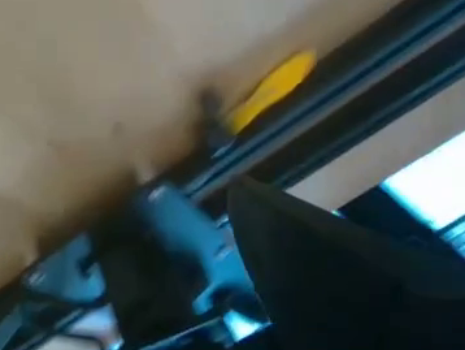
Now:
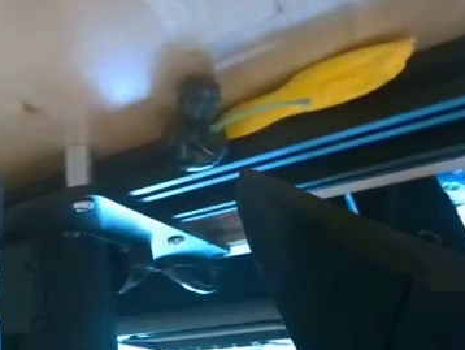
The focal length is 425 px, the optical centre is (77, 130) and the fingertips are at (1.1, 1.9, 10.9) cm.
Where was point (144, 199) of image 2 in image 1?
[192, 196]
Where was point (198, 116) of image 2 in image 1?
[215, 115]
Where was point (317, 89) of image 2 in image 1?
[269, 93]
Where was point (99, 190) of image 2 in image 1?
[163, 182]
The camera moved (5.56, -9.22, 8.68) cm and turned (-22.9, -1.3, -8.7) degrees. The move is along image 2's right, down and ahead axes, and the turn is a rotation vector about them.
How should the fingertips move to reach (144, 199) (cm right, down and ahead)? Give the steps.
In image 1: (192, 196)
Lens distortion: small
With the camera's turn undone = (192, 196) rotated by (22.9, 1.3, 8.7) degrees = (205, 42)
Parallax in y = 42 - 199 = -157 px
Pixels from centre = 42 - 130 = -88 px
Depth = (focal length × move down - pixels from centre × move ahead) / parallax = (425 × (-9.22) - (-88) × 8.68) / (-157) = (-3918.5 - (-763.84)) / (-157) = -3154.66 / (-157) = 20.1 cm
Right of the camera = (x - centre x) × depth / focal length = (144 - 77) × 20.1 / 425 = 3.2 cm
Down from the camera = (y - centre y) × depth / focal length = (199 - 130) × 20.1 / 425 = 3.3 cm
Offset = (right, down, depth) - fingertips = (3.2, 3.3, 20.1) - (1.1, 1.9, 10.9) = (2.1, 1.4, 9.2) cm
Between the fingers? no
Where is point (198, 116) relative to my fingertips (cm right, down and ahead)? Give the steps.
In image 1: (215, 115)
Lens distortion: small
With the camera's turn undone = (215, 115) rotated by (22.9, 1.3, 8.7) degrees = (253, -42)
Parallax in y = -42 - 116 = -158 px
Pixels from centre = -42 - 130 = -172 px
Depth = (focal length × move down - pixels from centre × move ahead) / parallax = (425 × (-9.22) - (-172) × 8.68) / (-158) = (-3918.5 - (-1492.96)) / (-158) = -2425.54 / (-158) = 15.4 cm
Right of the camera = (x - centre x) × depth / focal length = (198 - 77) × 15.4 / 425 = 4.4 cm
Down from the camera = (y - centre y) × depth / focal length = (116 - 130) × 15.4 / 425 = -0.5 cm
Offset = (right, down, depth) - fingertips = (4.4, -0.5, 15.4) - (1.1, 1.9, 10.9) = (3.3, -2.4, 4.5) cm
Between the fingers? no
